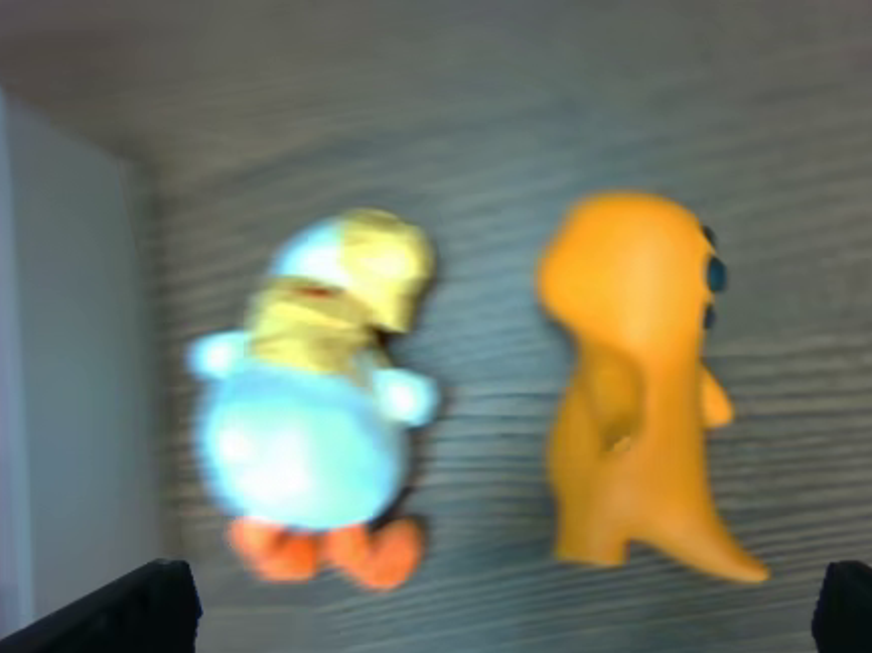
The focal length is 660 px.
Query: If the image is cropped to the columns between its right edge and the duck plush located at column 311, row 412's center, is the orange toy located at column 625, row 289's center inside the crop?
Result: Yes.
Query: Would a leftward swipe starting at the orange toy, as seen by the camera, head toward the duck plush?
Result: Yes.
